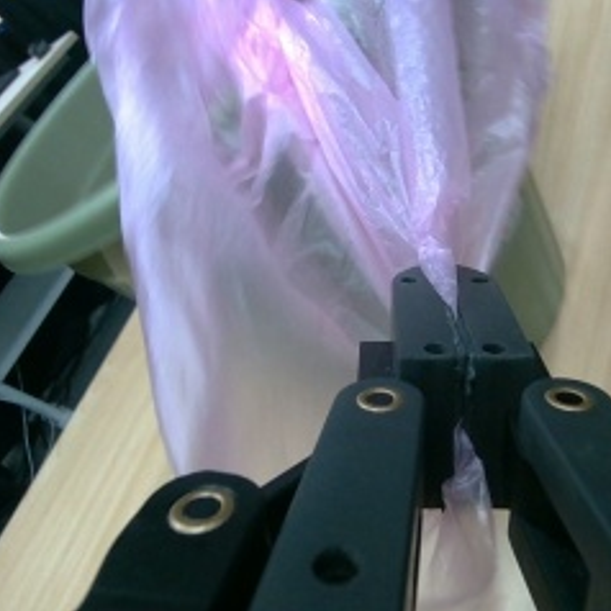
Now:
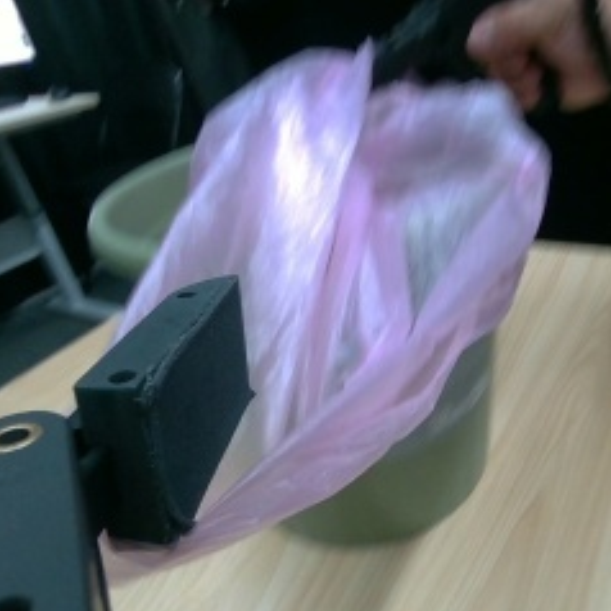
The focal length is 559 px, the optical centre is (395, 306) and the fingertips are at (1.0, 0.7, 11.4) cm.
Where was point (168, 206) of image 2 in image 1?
[94, 139]
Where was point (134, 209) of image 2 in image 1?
[40, 181]
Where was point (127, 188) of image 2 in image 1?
[17, 163]
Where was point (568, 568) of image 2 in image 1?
out of view
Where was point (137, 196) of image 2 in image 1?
[37, 161]
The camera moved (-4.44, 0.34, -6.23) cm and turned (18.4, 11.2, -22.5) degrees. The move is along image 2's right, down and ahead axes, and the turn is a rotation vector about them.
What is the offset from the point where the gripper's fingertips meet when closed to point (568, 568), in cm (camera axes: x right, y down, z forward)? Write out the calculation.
Match in image 1: out of view, so can't triangulate
Depth: about 29.2 cm
Right of the camera = (x - centre x) * depth / focal length = (568 - 395) * 29.2 / 559 = 9.0 cm
Down from the camera = (y - centre y) * depth / focal length = (568 - 306) * 29.2 / 559 = 13.7 cm
From the fingertips = (right, down, depth) - fingertips = (9.0, 13.7, 29.2) - (1.0, 0.7, 11.4) = (8.0, 13.0, 17.8) cm
Between the fingers? no
